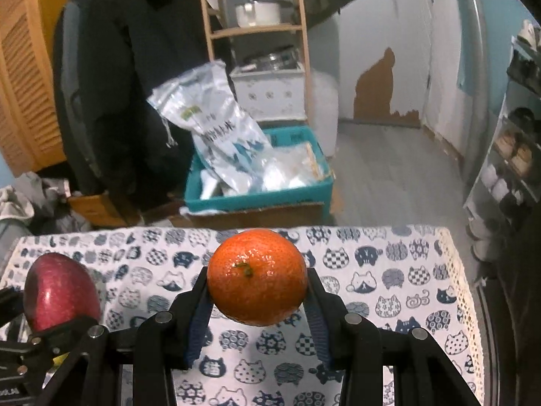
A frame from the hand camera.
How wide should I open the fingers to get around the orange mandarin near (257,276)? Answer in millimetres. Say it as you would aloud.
forty-three millimetres
